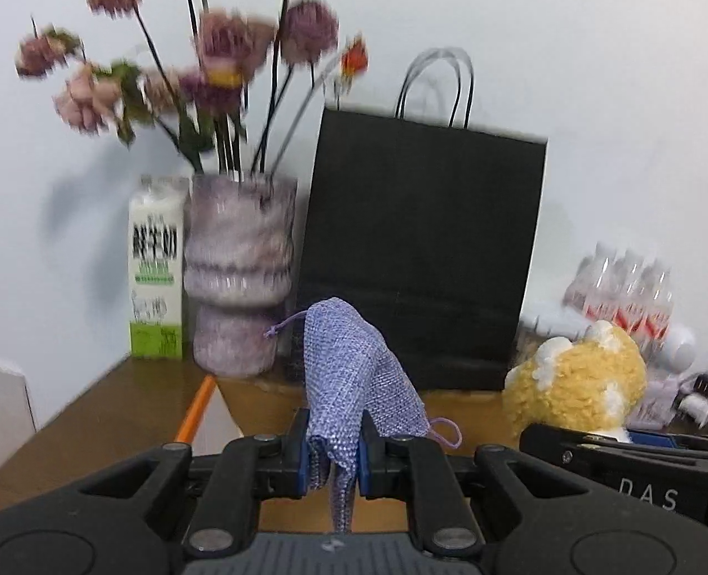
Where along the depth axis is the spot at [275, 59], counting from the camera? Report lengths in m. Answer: 0.351 m.
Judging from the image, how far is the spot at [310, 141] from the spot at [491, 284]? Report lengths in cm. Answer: 29.5 cm.
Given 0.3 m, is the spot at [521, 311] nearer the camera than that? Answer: No.
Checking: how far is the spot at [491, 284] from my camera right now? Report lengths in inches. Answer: 17.6 in.
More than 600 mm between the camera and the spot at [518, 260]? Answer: No.
